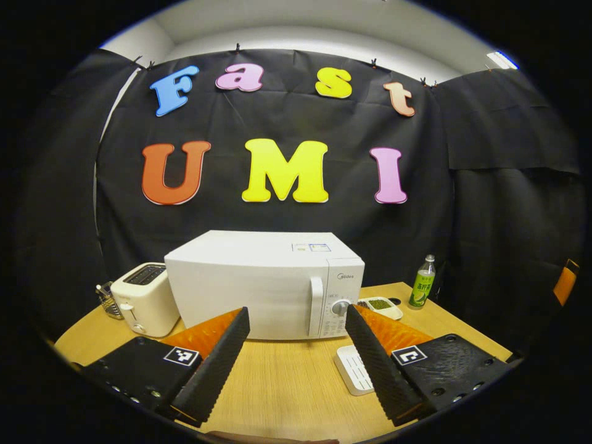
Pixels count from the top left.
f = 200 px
**Question:** Compute the norm of the vector from the spot at (322,150) to the spot at (271,192). (in millimetres)
**Answer:** 294 mm

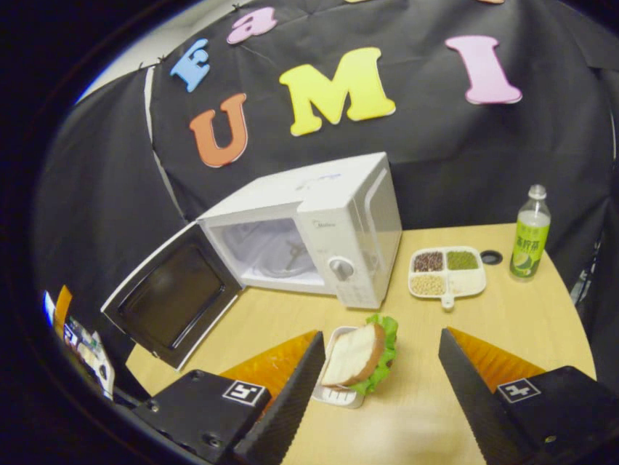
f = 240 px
**Question:** Compute the norm of the vector from the spot at (440,124) to the spot at (516,102). (in millimetres)
**Answer:** 239 mm

